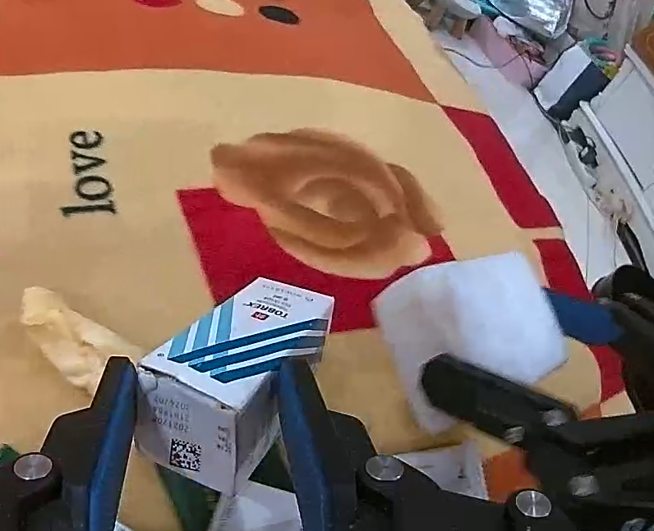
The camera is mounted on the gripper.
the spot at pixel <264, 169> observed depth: 27.4 cm
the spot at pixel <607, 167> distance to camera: 166.6 cm
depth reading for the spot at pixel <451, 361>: 15.5 cm
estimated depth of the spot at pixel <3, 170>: 20.2 cm
